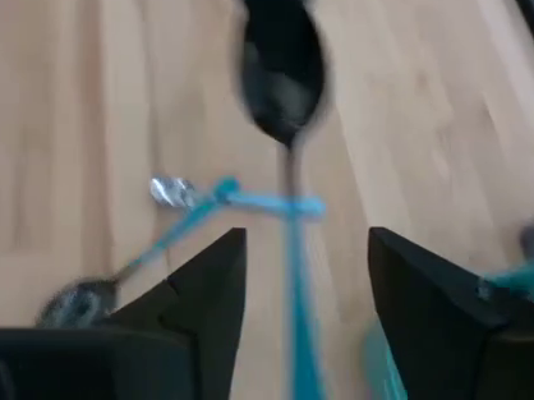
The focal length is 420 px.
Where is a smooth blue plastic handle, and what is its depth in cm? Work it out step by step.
Pixel: (211, 202)
Opposite edges: (146, 261), (235, 180)
Size in the image = sqrt((235 - 146)**2 + (261 - 180)**2) = 120 px
Actual size ~ 10.6 cm
Distance = focal length * actual size / size in the image = 420 * 10.6 / 120 = 37.1 cm
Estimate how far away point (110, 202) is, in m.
0.36
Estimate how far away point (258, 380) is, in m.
0.33
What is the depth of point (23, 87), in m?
0.39
